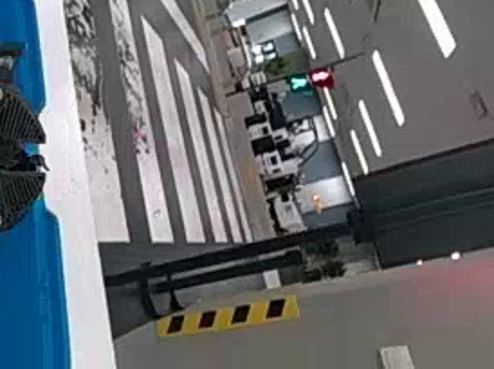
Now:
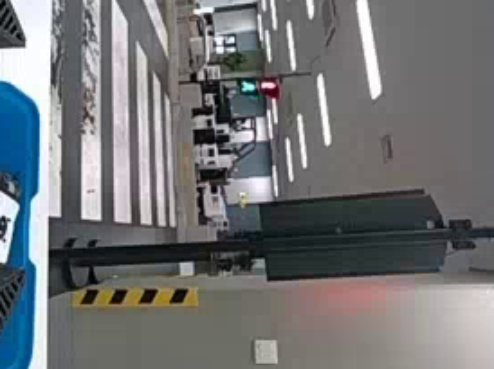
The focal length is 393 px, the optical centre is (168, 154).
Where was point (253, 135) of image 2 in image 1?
[313, 136]
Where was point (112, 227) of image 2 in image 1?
[187, 248]
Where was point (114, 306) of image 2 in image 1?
[205, 331]
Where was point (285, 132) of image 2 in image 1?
[348, 123]
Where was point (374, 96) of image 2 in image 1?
[446, 52]
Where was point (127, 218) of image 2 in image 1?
[200, 238]
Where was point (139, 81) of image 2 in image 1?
[186, 98]
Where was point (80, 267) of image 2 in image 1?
[160, 293]
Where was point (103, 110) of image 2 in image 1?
[154, 129]
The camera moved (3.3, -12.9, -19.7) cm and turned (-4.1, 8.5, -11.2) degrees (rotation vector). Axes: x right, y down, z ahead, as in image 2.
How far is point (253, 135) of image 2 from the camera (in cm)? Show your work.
In image 1: (313, 136)
Lens distortion: small
Without the rotation = (313, 136) rotated by (4.1, -8.5, 11.2) degrees = (254, 131)
Shift in y = 131 - 135 = -4 px, too small to triangulate
Depth by eye ≈ 835.5 cm
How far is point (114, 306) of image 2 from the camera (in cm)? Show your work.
In image 1: (205, 331)
Lens distortion: small
Without the rotation = (205, 331) rotated by (4.1, -8.5, 11.2) degrees = (115, 297)
Shift in y = 297 - 306 = -9 px, too small to triangulate
Depth by eye ≈ 241.5 cm
